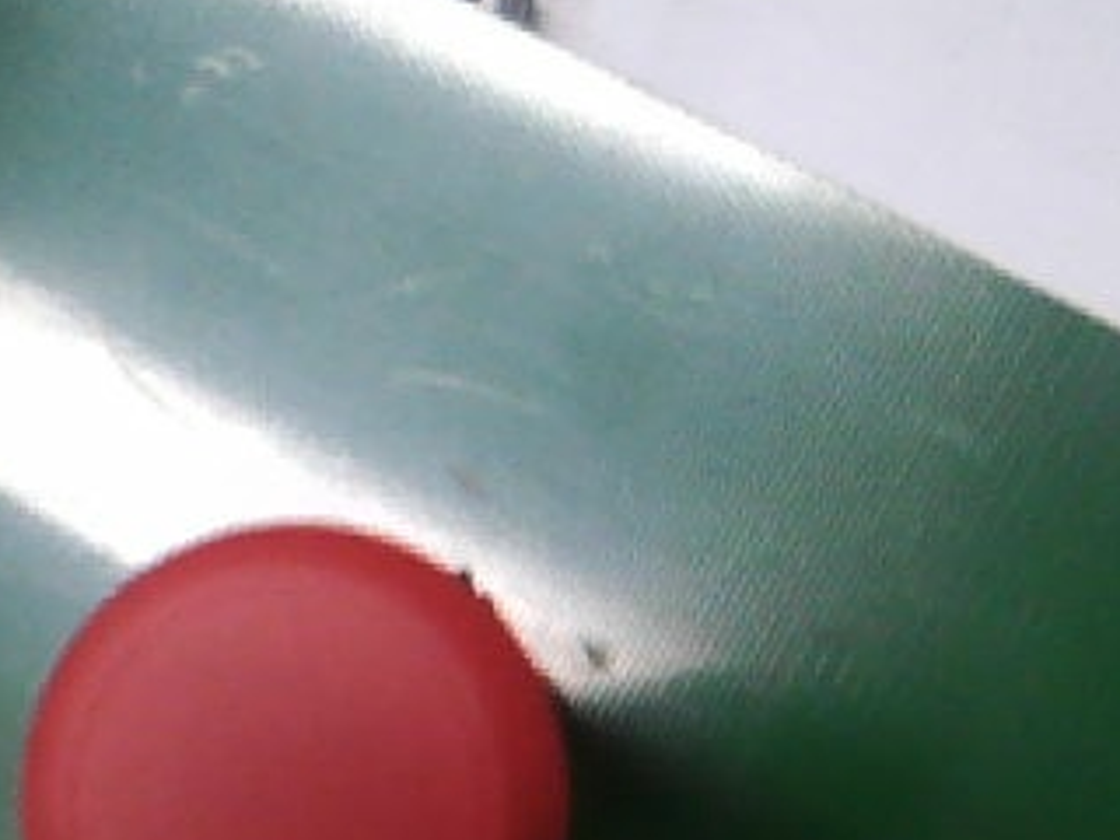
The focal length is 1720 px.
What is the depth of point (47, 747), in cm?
12.0
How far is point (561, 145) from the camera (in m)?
0.193
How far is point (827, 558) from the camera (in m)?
0.187
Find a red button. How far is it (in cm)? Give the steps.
Pixel: (295, 771)
Edges: (22, 808), (565, 808)
Size in pixels = 565 − 22 = 543 px
True size ≈ 3.8 cm
Depth = focal length × true size / size in pixels = 1720 × 3.8 / 543 = 12.0 cm
